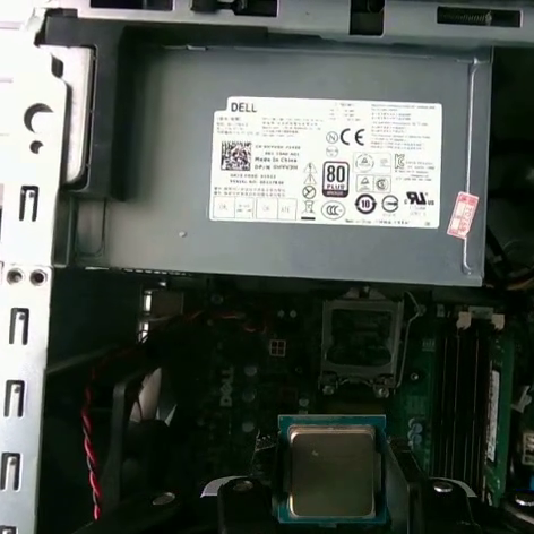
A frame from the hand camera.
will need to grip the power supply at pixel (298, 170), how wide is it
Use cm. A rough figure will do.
8 cm

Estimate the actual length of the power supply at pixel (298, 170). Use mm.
122 mm

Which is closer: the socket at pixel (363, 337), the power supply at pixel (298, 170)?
the power supply

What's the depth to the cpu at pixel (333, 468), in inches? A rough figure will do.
6 in

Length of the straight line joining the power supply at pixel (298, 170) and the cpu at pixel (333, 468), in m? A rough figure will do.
0.10 m

